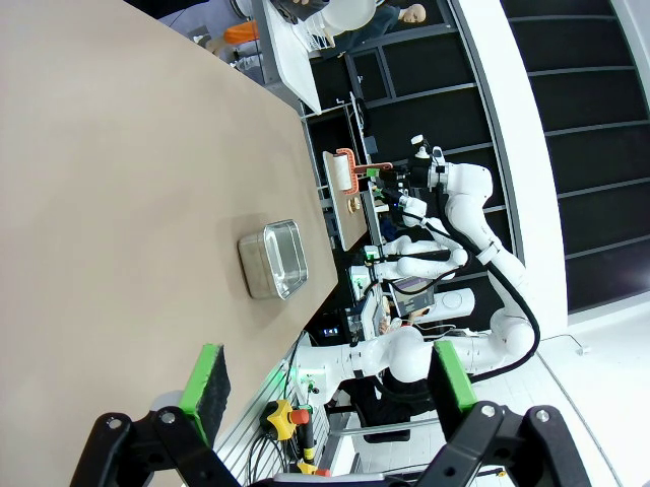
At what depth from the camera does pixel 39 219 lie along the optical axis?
239mm

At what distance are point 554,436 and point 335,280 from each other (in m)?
1.12

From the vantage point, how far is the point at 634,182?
323.8 cm

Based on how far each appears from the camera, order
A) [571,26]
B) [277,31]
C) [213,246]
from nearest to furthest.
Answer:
[213,246] < [277,31] < [571,26]

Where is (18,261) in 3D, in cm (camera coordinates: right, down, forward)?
(-23.5, 0.9, 21.4)

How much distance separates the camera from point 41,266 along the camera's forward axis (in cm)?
23.6

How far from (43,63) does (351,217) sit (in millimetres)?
2163

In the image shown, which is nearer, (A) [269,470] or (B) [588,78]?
(A) [269,470]

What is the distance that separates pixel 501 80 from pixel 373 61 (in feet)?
4.77

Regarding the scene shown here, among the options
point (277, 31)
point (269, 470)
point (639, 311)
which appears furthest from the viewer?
point (639, 311)

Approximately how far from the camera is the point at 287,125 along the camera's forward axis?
101.4 cm

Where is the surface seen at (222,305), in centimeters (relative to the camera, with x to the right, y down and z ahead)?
(-14.4, 8.1, 50.8)

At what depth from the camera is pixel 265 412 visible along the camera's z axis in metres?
0.82

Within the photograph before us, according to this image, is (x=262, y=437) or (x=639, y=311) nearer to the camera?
(x=262, y=437)

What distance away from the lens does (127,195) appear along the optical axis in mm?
357

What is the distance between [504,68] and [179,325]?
4.20 metres

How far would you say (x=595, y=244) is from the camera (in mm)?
3540

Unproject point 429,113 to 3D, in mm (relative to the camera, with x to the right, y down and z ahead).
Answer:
(1157, -1504, 3775)

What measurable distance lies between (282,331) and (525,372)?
3.62 m

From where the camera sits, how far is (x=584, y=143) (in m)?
3.35

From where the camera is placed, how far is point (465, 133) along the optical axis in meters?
3.73

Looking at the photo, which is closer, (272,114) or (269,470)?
(269,470)

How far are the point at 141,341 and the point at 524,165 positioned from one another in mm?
4098
